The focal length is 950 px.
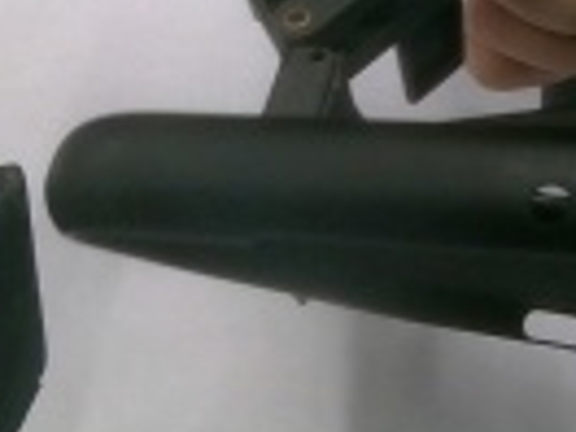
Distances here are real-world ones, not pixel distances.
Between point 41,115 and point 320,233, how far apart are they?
228mm

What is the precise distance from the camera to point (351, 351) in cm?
25.1

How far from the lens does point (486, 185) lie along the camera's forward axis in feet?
0.237

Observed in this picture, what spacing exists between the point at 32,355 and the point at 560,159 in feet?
0.181

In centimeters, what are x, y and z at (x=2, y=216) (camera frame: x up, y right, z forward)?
(0.0, -2.6, 8.9)

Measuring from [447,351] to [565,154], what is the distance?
18.7cm

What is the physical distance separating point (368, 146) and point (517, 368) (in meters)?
0.179

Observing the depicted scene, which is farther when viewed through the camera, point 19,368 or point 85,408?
point 85,408

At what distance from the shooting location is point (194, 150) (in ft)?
0.297

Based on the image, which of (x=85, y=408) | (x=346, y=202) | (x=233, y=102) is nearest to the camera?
(x=346, y=202)

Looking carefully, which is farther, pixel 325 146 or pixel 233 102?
pixel 233 102

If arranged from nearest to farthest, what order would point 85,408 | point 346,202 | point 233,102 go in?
point 346,202 → point 85,408 → point 233,102

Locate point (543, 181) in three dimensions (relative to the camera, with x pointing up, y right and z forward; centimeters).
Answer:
(0.3, 2.0, 7.1)

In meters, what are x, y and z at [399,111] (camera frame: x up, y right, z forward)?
(0.035, 0.037, 0.310)

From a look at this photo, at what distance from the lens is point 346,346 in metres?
0.251

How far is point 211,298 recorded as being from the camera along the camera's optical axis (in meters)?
0.258

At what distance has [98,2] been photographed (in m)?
0.338

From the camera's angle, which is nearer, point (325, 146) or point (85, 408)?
point (325, 146)

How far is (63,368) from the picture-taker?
0.792ft

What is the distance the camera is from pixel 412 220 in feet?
0.273

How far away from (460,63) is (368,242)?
13.8 centimetres

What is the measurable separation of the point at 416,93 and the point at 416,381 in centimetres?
7.8

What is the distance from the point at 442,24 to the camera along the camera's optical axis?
0.659ft
